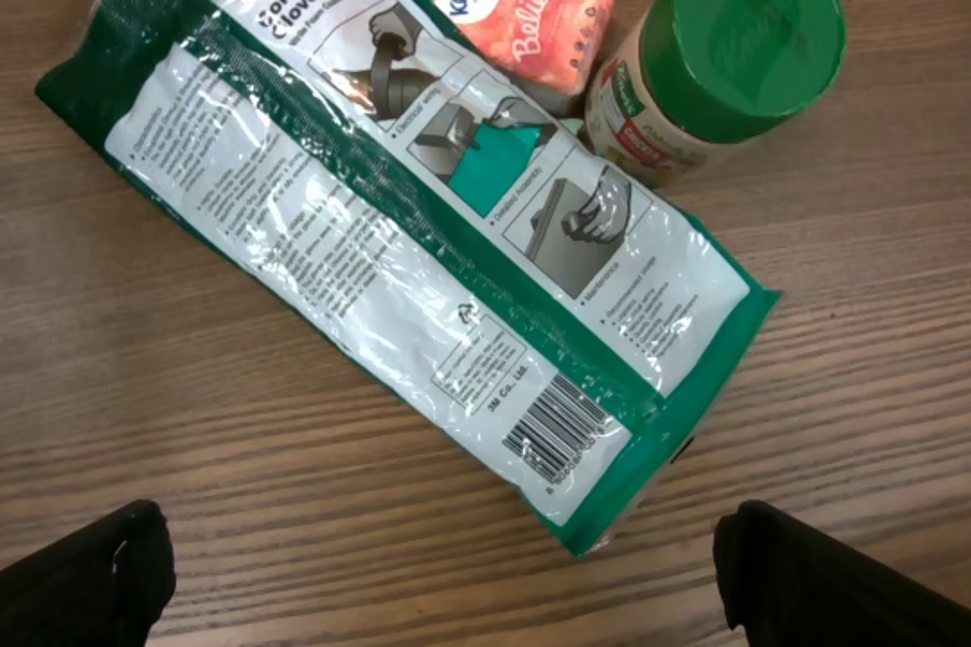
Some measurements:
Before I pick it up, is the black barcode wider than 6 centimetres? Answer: No
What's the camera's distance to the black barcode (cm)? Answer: 23 centimetres
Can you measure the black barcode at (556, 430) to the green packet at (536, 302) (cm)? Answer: 5 centimetres
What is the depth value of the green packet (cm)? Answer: 22 centimetres
